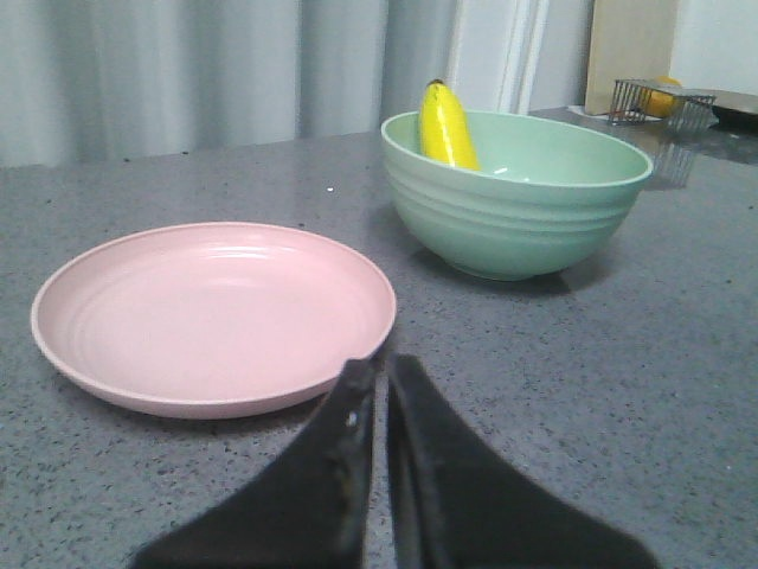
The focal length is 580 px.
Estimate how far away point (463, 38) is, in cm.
85.6
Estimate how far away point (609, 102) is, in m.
1.049
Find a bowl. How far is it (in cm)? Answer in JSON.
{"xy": [557, 186], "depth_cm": 34.6}
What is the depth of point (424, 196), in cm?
38.3
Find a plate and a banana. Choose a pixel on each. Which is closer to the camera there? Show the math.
Plate: at (198, 320), depth ≈ 35.4 cm
Banana: at (443, 127), depth ≈ 46.2 cm
Compare the depths: 35.4 < 46.2
Answer: plate
